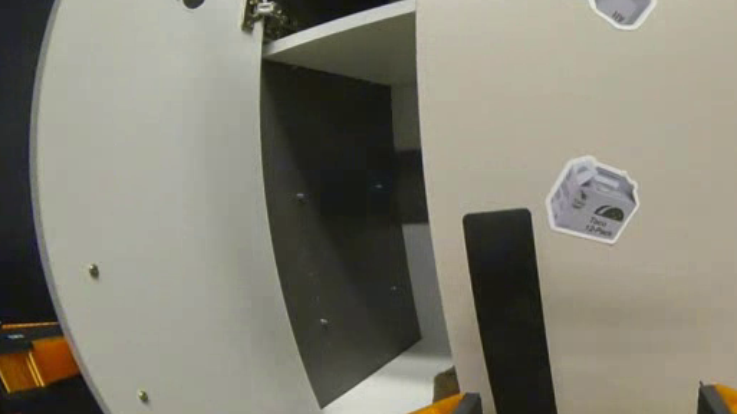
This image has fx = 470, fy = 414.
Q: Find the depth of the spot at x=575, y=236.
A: 26.1 centimeters
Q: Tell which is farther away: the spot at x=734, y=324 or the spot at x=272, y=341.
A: the spot at x=272, y=341
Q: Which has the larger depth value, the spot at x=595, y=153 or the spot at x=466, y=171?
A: the spot at x=466, y=171
